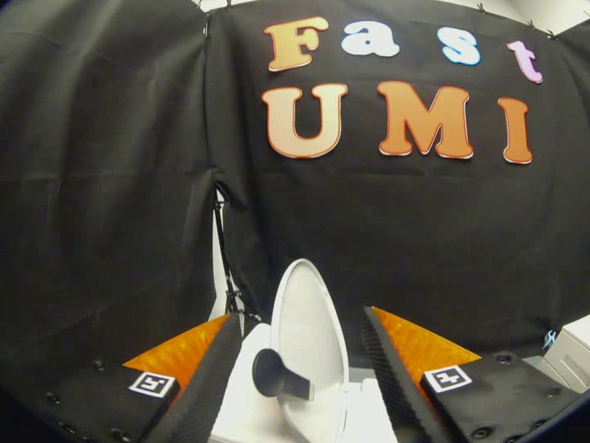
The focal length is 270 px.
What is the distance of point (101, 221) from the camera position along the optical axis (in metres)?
0.632

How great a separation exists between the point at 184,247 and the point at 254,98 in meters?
0.816

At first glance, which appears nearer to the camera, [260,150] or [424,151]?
[424,151]

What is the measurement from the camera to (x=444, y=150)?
90.2 centimetres

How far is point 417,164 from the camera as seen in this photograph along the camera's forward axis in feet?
3.117

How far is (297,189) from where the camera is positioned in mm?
1137

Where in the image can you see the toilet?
(251, 414)

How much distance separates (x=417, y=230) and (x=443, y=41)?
1.025 m

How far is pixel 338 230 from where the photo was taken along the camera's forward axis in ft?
3.660

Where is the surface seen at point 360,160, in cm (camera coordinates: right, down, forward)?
(25.9, -28.0, 101.5)

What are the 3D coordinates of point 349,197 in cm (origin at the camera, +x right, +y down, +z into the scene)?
(22.2, -11.1, 106.5)

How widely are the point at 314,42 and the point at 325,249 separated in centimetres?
109.9

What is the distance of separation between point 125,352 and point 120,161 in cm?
71.3

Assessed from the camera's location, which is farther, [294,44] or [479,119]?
[294,44]

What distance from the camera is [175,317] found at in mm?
928

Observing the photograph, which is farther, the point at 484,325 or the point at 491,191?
the point at 484,325

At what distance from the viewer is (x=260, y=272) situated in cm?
140.5

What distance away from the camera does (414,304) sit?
111.4cm
